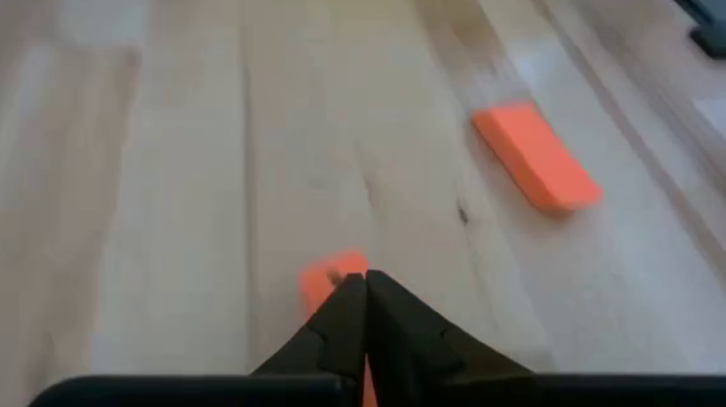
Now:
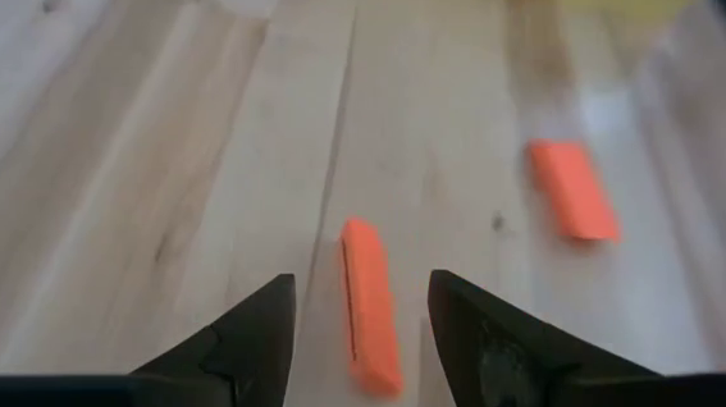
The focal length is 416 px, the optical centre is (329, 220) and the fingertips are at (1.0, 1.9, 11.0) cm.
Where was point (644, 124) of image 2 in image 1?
[584, 65]
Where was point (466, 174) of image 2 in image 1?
[411, 166]
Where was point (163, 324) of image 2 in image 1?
out of view
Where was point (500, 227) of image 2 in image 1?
[466, 217]
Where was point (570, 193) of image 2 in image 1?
[534, 160]
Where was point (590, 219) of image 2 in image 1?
[564, 185]
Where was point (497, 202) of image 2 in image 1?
[454, 189]
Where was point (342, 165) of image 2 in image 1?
[262, 192]
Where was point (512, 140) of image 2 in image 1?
[451, 115]
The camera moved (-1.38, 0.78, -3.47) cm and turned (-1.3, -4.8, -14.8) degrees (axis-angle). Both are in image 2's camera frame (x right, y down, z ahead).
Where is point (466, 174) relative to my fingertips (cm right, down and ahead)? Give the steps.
Same point in image 1: (411, 166)
Lens distortion: small
With the camera's turn undone = (411, 166) rotated by (1.3, 4.8, 14.8) degrees = (460, 183)
Disparity in y = 183 - 174 = 9 px, too small to triangulate
Depth ~ 19.3 cm
Right of the camera = (x - centre x) * depth / focal length = (466 - 329) * 19.3 / 416 = 6.4 cm
Down from the camera = (y - centre y) * depth / focal length = (174 - 220) * 19.3 / 416 = -2.1 cm
From the fingertips = (right, down, depth) - fingertips = (6.4, -2.1, 19.3) - (1.0, 1.9, 11.0) = (5.4, -4.0, 8.3) cm
Would the fingertips close on that exact spot? no
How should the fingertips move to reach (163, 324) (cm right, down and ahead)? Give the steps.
Same point in image 1: out of view, so can't triangulate
Depth ~ 13.8 cm
Right of the camera = (x - centre x) * depth / focal length = (163 - 329) * 13.8 / 416 = -5.5 cm
Down from the camera = (y - centre y) * depth / focal length = (324 - 220) * 13.8 / 416 = 3.5 cm
From the fingertips = (right, down, depth) - fingertips = (-5.5, 3.5, 13.8) - (1.0, 1.9, 11.0) = (-6.5, 1.6, 2.8) cm
Would the fingertips close on that exact spot? no
